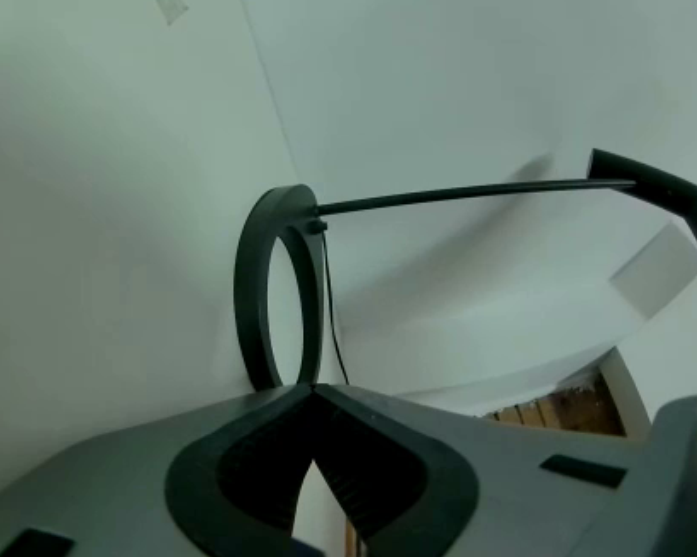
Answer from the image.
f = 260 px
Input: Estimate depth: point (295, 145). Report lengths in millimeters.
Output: Roughly 240 mm.
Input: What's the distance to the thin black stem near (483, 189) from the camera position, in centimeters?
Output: Roughly 21.0 cm.
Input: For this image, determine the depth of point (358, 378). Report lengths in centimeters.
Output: Roughly 43.7 cm.
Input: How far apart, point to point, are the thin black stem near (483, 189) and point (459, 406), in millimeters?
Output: Roughly 466 mm.
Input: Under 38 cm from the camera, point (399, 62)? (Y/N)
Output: Y.
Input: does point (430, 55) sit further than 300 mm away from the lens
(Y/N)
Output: N.
